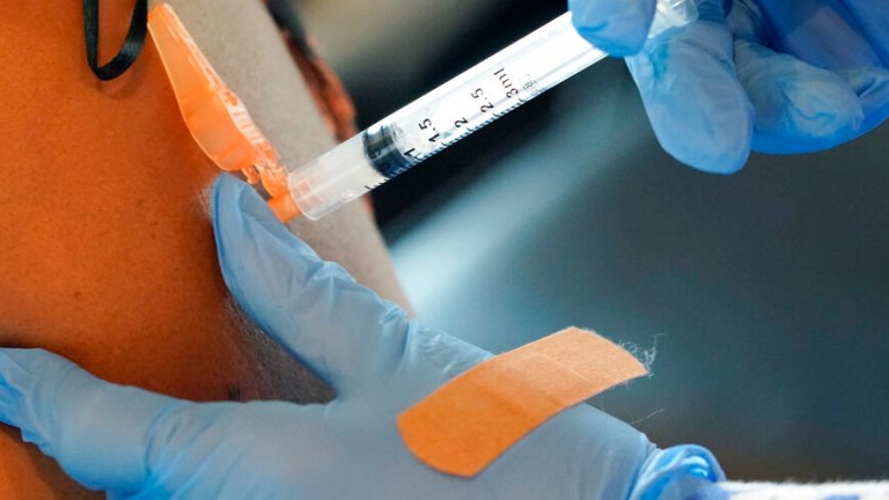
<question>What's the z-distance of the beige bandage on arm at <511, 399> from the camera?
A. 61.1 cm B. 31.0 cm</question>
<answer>B</answer>
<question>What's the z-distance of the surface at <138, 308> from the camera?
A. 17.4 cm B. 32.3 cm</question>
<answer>B</answer>
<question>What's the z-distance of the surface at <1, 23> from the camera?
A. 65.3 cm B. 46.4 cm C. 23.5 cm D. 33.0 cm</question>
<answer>D</answer>
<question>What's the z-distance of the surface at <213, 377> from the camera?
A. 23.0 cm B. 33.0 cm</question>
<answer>B</answer>
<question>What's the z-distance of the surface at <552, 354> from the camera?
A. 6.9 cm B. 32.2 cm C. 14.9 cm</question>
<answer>B</answer>
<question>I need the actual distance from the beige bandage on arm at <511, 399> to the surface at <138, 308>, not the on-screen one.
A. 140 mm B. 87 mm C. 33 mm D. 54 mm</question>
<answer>B</answer>
